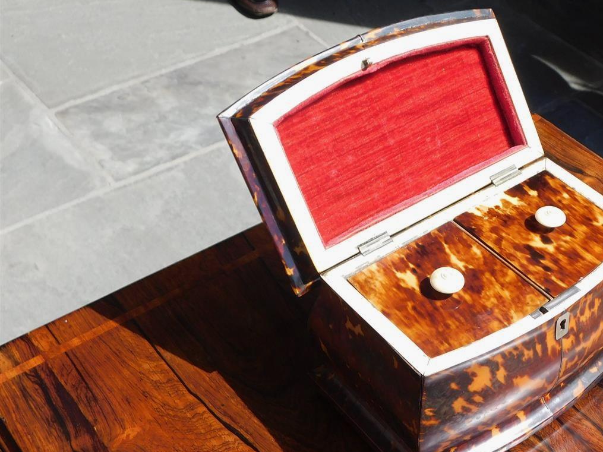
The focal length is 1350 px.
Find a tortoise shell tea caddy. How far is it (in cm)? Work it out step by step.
Position in the image: (438, 243)
Endpoints: (336, 46), (533, 429)
Size in pixels = √((533 - 336)² + (429 - 46)²) = 431 px
Real size ≈ 24.9 cm
Depth = focal length × real size / size in pixels = 1350 × 24.9 / 431 = 78.0 cm
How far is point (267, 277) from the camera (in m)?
0.894
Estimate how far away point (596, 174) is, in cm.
97.2
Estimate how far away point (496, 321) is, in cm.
75.0
